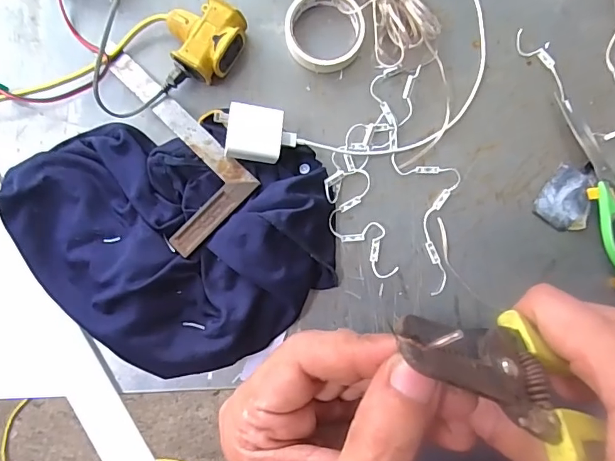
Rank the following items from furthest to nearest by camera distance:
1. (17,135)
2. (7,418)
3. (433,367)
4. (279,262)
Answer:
(7,418) > (17,135) > (279,262) > (433,367)

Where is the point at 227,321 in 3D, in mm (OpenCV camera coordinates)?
(-85, 97, 501)

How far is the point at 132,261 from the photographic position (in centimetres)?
50.1

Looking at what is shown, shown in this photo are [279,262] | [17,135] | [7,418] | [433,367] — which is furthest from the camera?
[7,418]

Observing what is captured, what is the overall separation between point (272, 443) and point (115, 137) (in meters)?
0.447

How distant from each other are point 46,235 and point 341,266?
0.325 metres

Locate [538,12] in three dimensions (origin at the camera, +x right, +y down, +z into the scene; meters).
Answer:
(0.276, -0.260, 0.555)

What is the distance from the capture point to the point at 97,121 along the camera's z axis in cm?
55.1

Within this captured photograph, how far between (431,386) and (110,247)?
0.443 metres

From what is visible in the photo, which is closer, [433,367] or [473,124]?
[433,367]

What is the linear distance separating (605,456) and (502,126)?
447 millimetres

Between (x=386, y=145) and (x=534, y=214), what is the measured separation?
19.0 cm

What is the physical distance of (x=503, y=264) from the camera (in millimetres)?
538

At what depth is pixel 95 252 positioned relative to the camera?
514 mm

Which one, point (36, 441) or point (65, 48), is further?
point (36, 441)

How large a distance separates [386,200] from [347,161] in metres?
0.063

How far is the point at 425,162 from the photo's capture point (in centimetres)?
54.4

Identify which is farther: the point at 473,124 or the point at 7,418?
the point at 7,418

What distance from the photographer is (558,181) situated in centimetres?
54.5

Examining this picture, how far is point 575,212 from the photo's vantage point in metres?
0.544

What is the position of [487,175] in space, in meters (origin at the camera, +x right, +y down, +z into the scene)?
(0.211, -0.064, 0.547)

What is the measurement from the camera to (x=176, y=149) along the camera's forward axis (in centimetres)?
51.9

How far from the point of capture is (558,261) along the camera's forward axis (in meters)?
0.543
